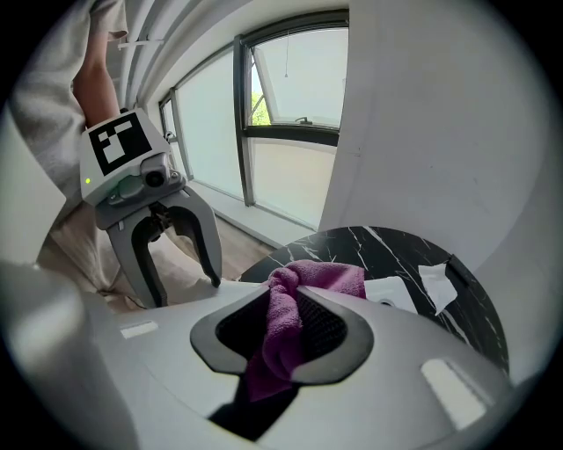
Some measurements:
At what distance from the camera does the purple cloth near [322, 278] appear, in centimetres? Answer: Around 10.5 cm
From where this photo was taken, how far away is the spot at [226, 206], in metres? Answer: Around 1.516 m
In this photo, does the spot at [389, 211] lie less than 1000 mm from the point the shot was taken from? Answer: Yes
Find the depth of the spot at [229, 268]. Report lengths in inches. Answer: Around 39.8 in
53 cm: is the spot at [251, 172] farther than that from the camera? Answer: Yes
